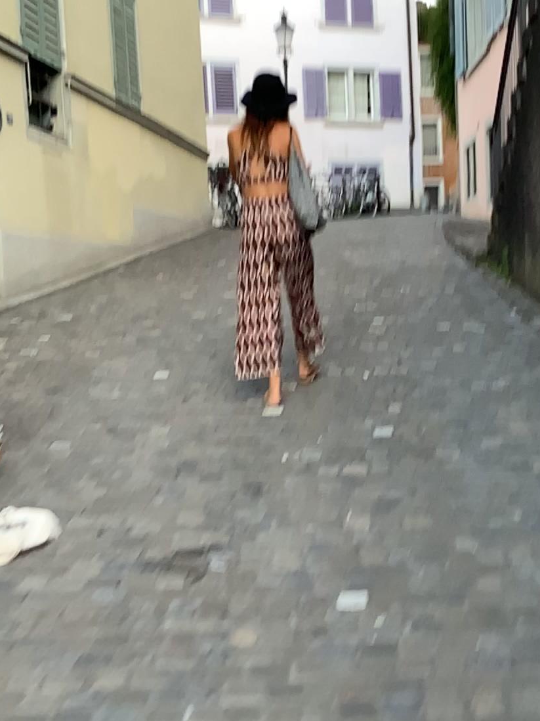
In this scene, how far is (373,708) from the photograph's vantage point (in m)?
2.53

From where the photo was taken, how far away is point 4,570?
3.40 m

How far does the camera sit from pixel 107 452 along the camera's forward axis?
14.9 ft

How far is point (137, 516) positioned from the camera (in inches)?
151

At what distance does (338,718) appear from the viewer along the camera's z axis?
8.18 feet

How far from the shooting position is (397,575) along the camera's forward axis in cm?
330

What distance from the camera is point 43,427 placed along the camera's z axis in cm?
489

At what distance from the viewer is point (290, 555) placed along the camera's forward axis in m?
3.46
